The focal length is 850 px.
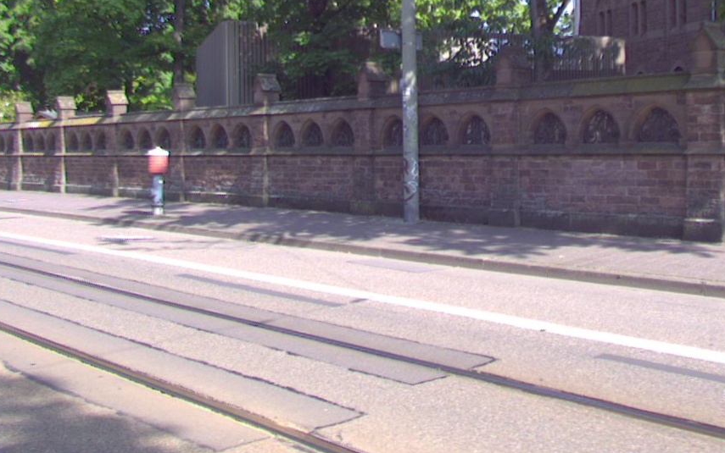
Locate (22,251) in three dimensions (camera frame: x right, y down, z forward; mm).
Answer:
(-4969, 326, 13362)

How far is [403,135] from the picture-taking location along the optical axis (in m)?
14.8

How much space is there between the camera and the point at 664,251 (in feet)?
33.5

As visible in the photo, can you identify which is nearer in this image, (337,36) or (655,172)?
(655,172)

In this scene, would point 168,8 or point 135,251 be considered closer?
point 135,251

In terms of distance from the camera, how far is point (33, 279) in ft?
33.4

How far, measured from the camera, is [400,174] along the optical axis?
50.5ft

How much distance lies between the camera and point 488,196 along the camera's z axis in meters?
13.8

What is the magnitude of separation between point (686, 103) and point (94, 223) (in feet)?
42.2

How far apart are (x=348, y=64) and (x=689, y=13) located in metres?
18.9

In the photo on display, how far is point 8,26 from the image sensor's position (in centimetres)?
3514

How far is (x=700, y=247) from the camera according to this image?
33.7ft

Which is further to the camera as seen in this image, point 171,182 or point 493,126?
point 171,182

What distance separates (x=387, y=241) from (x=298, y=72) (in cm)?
917

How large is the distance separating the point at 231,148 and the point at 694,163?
11.5 metres

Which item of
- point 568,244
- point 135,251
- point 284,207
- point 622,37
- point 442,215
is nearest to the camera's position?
point 568,244

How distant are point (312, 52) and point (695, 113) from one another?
45.5 ft

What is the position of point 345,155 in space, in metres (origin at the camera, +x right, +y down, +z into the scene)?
(-0.30, -1.35, 16.48)

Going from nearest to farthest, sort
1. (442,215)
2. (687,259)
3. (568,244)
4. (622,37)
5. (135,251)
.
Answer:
(687,259) < (568,244) < (135,251) < (442,215) < (622,37)

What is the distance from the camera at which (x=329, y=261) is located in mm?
11647

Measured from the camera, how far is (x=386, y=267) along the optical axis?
10.8 m

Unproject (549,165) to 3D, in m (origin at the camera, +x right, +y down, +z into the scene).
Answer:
(2.89, -0.90, 12.81)

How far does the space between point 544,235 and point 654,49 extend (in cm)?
2598
